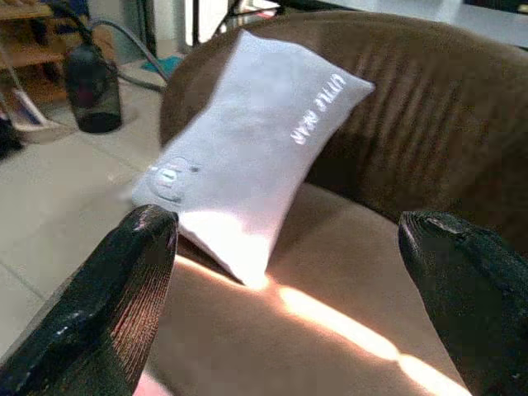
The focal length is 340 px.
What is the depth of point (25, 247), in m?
0.986
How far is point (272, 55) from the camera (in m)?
0.572
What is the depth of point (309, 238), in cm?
61.0
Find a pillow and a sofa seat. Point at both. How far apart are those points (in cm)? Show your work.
Pillow: pixel (229, 173), depth ≈ 49.2 cm
Sofa seat: pixel (336, 325), depth ≈ 47.8 cm
Difference in the image plane ≈ 26.7 cm
Depth difference = 49.2 - 47.8 = 1.4 cm
Distance = √(difference in the image plane² + depth difference²) = √(26.7² + 1.4²) = 26.7 cm
